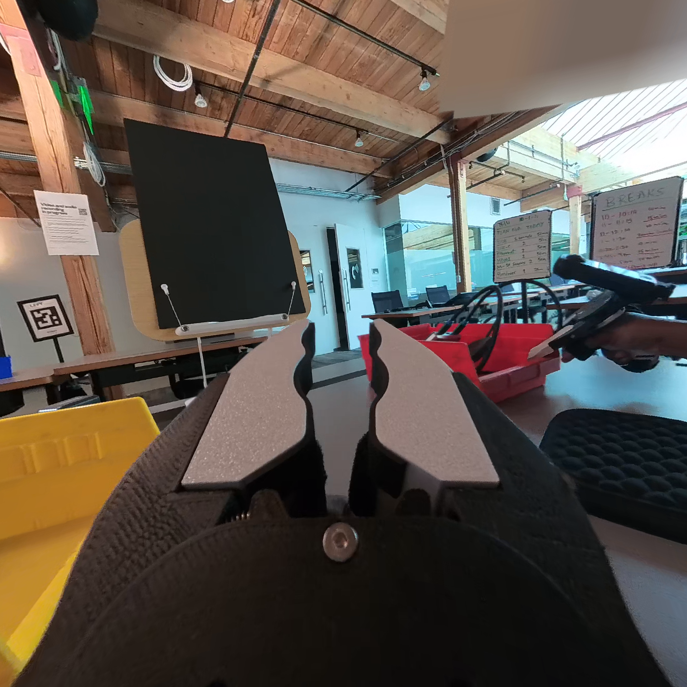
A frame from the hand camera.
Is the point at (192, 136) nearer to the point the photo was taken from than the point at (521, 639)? no
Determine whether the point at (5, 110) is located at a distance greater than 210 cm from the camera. yes
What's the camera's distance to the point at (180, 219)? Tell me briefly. The estimated depth of the point at (180, 219) from the camera is 57.1 cm.
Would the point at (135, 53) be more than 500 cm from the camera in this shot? no
